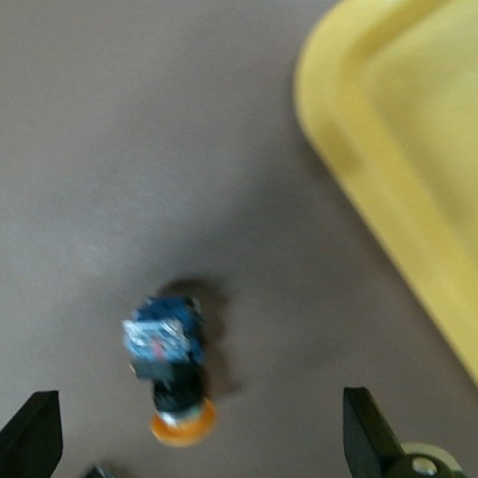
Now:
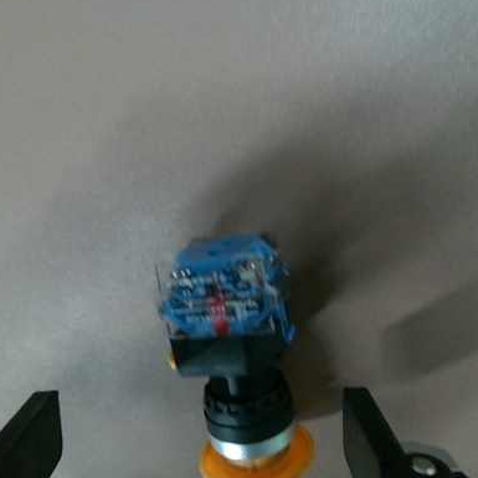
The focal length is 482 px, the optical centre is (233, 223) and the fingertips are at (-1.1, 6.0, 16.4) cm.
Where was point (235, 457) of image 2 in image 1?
[170, 423]
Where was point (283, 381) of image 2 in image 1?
[197, 380]
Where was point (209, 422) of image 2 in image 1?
[155, 404]
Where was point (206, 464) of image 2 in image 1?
[155, 427]
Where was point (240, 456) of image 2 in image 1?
[173, 422]
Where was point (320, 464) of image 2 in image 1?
[221, 426]
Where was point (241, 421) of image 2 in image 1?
[172, 405]
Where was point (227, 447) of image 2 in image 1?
[166, 417]
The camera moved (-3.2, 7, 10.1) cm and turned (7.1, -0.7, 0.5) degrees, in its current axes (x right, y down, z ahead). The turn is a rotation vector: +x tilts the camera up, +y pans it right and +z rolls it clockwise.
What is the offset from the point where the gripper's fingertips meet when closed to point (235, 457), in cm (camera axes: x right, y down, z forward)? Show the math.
In image 1: (170, 423)
Lens distortion: small
Corrected for the turn = (170, 423) rotated by (-7.1, 0.7, -0.5) degrees = (174, 497)
Parallax in x = 174 − 235 = -61 px
Pixels from centre = 174 − 233 = -59 px
Depth = (focal length × move right − pixels from centre × move ahead) / parallax = (482 × (-3.2) − (-59) × 10.1) / (-61) = (-1542.4 − (-595.9)) / (-61) = -946.5 / (-61) = 15.5 cm
Right of the camera = (x − centre x) × depth / focal length = (235 − 233) × 15.5 / 482 = 0.1 cm
Down from the camera = (y − centre y) × depth / focal length = (457 − 223) × 15.5 / 482 = 7.5 cm
Offset = (right, down, depth) − fingertips = (0.1, 7.5, 15.5) − (-1.1, 6.0, 16.4) = (1.2, 1.5, -0.9) cm
Between the fingers? maybe
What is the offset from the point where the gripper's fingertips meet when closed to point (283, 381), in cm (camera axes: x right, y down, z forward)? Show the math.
In image 1: (197, 380)
Lens distortion: small
Corrected for the turn = (197, 380) rotated by (-7.1, 0.7, -0.5) degrees = (203, 449)
Parallax in x = 203 − 283 = -80 px
Pixels from centre = 203 − 233 = -30 px
Depth = (focal length × move right − pixels from centre × move ahead) / parallax = (482 × (-3.2) − (-30) × 10.1) / (-80) = (-1542.4 − (-303)) / (-80) = -1239.4 / (-80) = 15.5 cm
Right of the camera = (x − centre x) × depth / focal length = (283 − 233) × 15.5 / 482 = 1.6 cm
Down from the camera = (y − centre y) × depth / focal length = (381 − 223) × 15.5 / 482 = 5.1 cm
Offset = (right, down, depth) − fingertips = (1.6, 5.1, 15.5) − (-1.1, 6.0, 16.4) = (2.7, -0.9, -0.9) cm
Between the fingers? maybe
